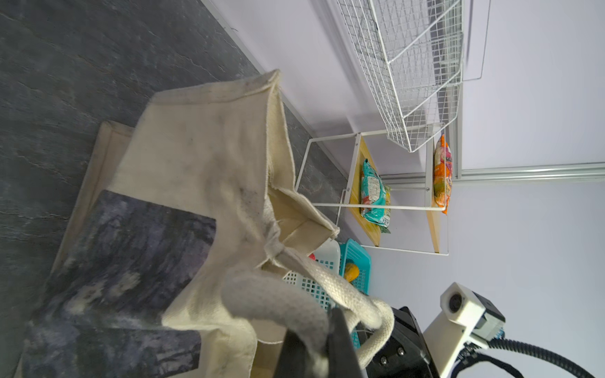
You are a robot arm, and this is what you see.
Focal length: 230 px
In this photo, of pixel (51, 190) and pixel (524, 255), the more distant one is pixel (524, 255).
From the look of it, pixel (52, 96) is 267 millimetres from the camera.
Of pixel (292, 347) and pixel (101, 129), the more distant from the viewpoint is pixel (101, 129).
From the look of it, pixel (305, 62) is 541 millimetres from the camera.
The estimated depth of pixel (69, 29) from the camera is 280 millimetres.
Pixel (69, 29) and pixel (292, 347) sit about 401 millimetres from each other.
